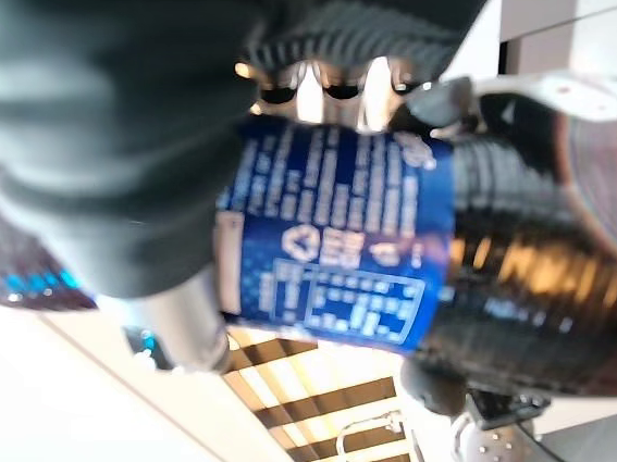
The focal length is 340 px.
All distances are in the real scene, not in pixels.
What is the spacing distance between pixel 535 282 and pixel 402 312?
2.8cm

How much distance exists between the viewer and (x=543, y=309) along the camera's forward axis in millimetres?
75

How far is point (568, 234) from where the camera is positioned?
75mm

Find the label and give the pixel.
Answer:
(331, 238)

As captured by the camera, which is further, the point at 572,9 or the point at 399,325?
the point at 572,9

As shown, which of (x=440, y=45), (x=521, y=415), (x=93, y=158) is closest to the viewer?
(x=93, y=158)

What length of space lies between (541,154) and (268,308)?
0.231ft

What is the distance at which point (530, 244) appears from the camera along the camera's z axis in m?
0.076

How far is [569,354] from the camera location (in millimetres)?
77

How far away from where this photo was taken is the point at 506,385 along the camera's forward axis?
0.086 meters

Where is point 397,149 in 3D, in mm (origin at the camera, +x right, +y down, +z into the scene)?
(21, -19, 85)

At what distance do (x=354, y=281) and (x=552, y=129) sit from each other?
0.182 ft

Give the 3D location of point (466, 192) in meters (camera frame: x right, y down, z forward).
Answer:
(0.035, -0.008, 0.079)

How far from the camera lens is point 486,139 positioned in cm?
8.7

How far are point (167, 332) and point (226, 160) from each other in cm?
4.1

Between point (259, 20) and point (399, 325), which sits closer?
point (259, 20)

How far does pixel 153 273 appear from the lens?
0.062 meters

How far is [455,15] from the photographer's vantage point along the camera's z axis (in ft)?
0.213
